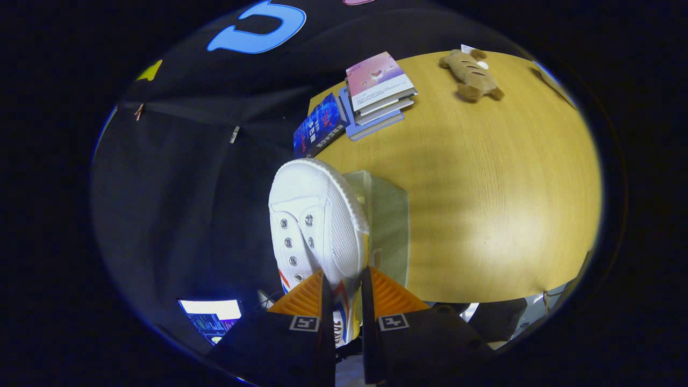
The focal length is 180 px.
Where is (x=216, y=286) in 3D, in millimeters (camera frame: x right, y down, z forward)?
(-693, 520, 616)

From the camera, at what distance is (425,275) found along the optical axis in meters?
0.32

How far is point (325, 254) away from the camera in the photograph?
12.0 cm

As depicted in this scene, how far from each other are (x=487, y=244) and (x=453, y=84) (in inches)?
17.37

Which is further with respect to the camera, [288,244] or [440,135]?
[440,135]

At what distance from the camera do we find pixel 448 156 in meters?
0.32

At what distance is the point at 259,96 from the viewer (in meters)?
0.66

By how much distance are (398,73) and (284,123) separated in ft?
2.76

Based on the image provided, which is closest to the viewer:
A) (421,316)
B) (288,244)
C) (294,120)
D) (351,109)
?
(421,316)

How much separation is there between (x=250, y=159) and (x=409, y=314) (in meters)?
1.05

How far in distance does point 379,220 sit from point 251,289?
0.94 meters

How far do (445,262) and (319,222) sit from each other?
31.0 centimetres

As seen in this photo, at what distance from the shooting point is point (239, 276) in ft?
2.40

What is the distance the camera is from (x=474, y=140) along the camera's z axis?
0.28m

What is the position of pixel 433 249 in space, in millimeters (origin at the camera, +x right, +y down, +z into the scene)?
(175, 116, 323)

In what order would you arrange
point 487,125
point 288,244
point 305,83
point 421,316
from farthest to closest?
point 305,83, point 487,125, point 288,244, point 421,316

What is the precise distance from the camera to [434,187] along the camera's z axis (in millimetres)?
337

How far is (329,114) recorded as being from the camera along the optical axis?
47.0 cm

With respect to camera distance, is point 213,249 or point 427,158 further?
point 213,249

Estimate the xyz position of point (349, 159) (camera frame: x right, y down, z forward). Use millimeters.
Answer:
(2, -133, 492)

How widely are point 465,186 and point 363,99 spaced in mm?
319

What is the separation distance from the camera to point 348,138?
1.659 feet

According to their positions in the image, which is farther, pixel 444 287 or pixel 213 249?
pixel 213 249
